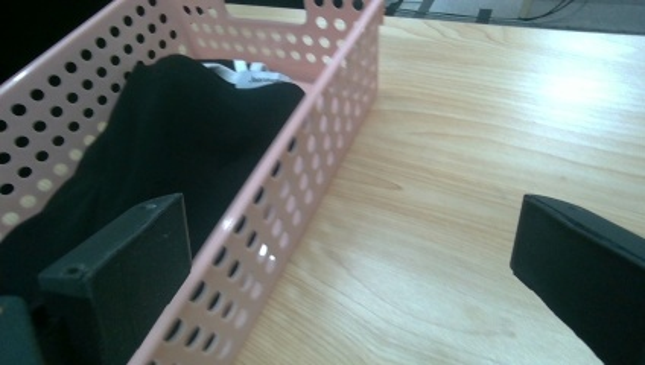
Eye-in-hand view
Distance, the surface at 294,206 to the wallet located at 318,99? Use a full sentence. This photo doesn't show any wallet.
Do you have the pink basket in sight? Yes.
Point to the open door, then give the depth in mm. There isn't an open door in this view.
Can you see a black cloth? Yes.
